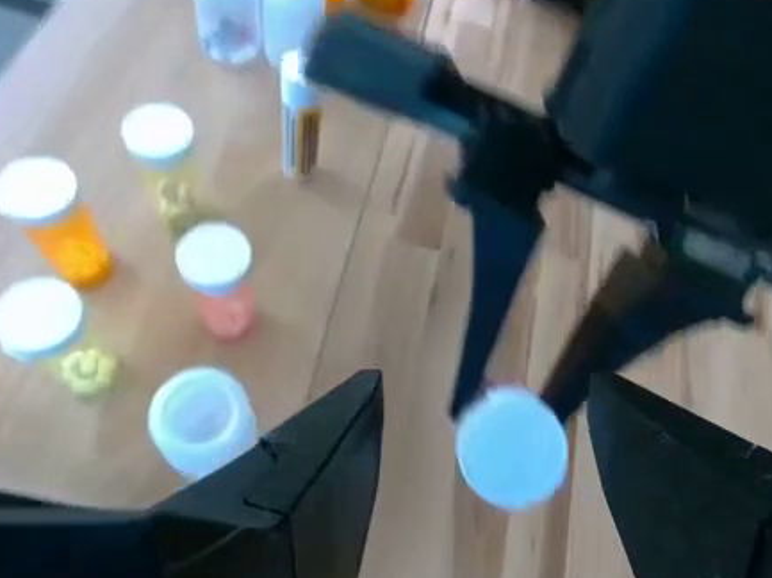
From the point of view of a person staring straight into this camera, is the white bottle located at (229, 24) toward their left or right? right
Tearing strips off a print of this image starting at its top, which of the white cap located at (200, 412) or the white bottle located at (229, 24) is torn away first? the white bottle
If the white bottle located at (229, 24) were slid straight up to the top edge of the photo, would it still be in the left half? yes
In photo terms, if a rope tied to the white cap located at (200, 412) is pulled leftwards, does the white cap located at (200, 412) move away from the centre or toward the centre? away from the centre
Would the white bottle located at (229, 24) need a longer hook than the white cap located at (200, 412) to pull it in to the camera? yes
